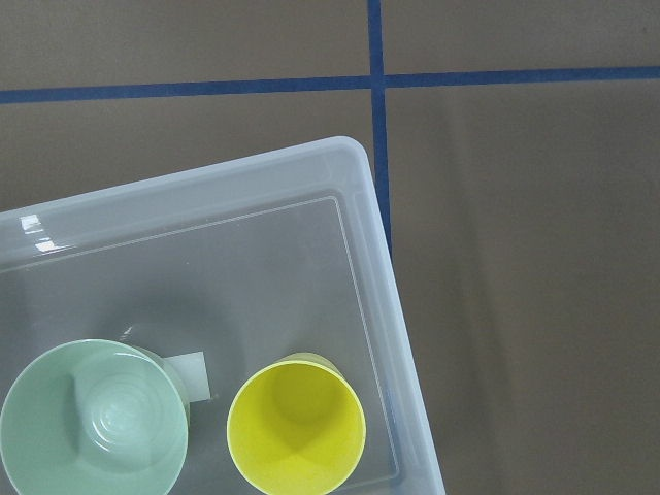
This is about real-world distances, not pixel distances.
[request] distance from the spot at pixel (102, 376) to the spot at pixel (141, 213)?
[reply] About 12.0 cm.
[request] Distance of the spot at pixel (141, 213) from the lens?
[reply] Roughly 33.6 cm.
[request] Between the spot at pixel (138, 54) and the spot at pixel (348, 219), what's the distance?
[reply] 19.7 cm
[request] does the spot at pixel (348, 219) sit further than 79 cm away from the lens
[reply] no
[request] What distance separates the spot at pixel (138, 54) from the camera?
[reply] 35.4 cm.
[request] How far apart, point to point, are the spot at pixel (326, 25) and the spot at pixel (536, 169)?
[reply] Approximately 19.0 cm.
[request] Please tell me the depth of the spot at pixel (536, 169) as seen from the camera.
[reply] 35.6 cm or so.
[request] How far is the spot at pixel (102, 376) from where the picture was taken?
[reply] The depth is 34.1 cm.
